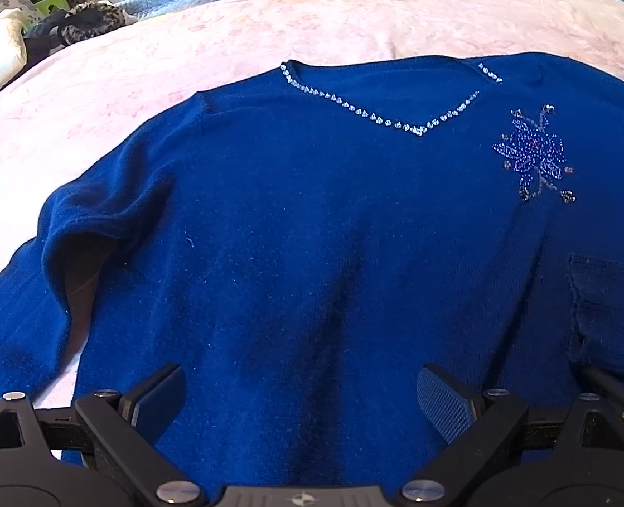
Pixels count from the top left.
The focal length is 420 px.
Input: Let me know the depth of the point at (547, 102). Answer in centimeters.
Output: about 27.0 centimeters
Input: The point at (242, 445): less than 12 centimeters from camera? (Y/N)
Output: N
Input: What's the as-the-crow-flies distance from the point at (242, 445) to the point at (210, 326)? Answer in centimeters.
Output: about 6.2 centimeters
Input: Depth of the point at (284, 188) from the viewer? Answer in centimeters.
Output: about 24.6 centimeters
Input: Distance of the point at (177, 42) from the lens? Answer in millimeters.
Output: about 497 millimeters
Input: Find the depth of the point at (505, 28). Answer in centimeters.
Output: about 40.4 centimeters
